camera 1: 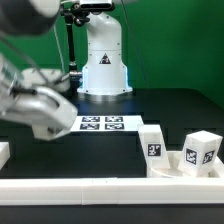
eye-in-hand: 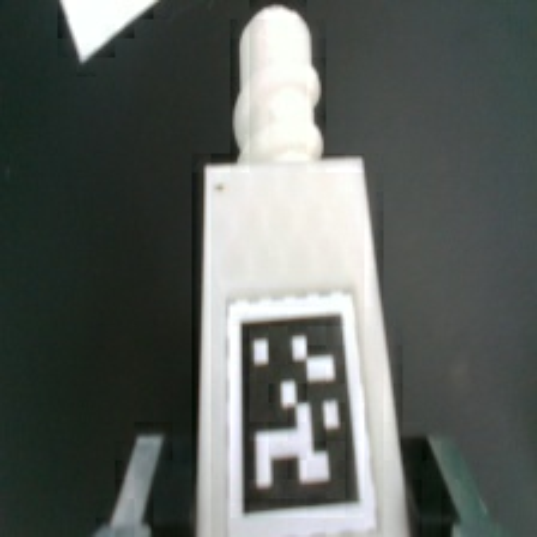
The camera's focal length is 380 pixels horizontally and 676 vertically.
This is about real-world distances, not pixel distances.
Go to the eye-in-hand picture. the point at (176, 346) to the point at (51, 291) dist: 5.7 cm
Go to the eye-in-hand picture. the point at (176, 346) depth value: 16.0 cm
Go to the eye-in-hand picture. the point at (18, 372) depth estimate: 15.5 cm
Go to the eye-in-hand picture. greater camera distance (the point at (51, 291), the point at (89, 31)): The point at (89, 31)
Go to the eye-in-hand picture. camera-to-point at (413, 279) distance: 17.0 cm
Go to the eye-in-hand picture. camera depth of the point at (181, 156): 18.3 cm
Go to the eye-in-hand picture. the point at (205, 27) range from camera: 20.5 cm
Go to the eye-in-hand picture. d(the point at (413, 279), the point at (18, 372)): 16.9 cm
